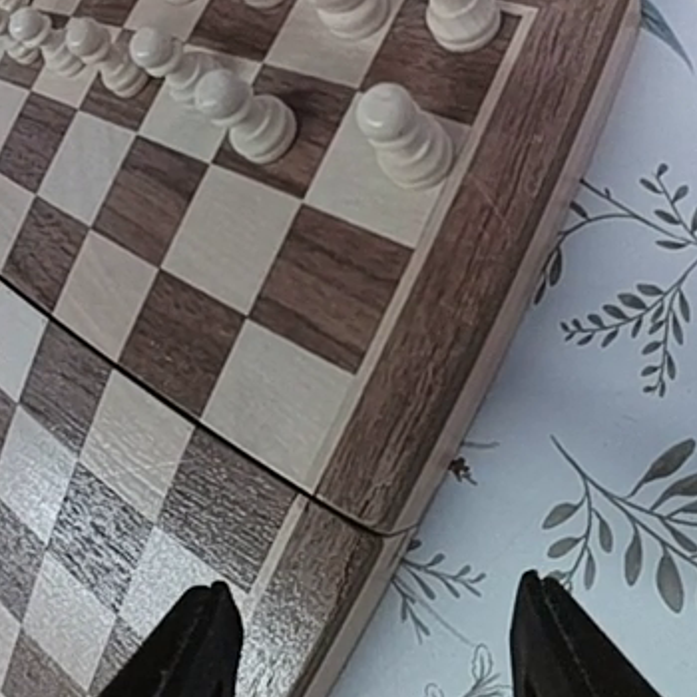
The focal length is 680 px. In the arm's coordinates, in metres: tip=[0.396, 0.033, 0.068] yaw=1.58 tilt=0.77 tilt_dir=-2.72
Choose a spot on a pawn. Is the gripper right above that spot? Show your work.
Pawn: pixel (259, 120)
Spot straight below the gripper: (465, 549)
Offset right in the picture ≈ -0.034 m
Offset up in the picture ≈ 0.098 m
Picture right, in the arm's axes = (cos(yaw), sin(yaw)) = (cos(1.58), sin(1.58)) = (-0.009, 1.000)
Picture up, in the arm's axes = (-sin(yaw), cos(yaw)) = (-1.000, -0.009)
Move = offset right * picture right + offset up * picture up = -0.034 * (-0.009, 1.000) + 0.098 * (-1.000, -0.009) = (-0.098, -0.035) m
New position = tip + move = (0.396, 0.033) + (-0.098, -0.035) = (0.298, -0.002) m
Distance to move = sqrt((-0.098)^2 + (-0.035)^2) = 0.104 m
Lined up (within 0.02 m)? 0.104 >= 0.02, so no
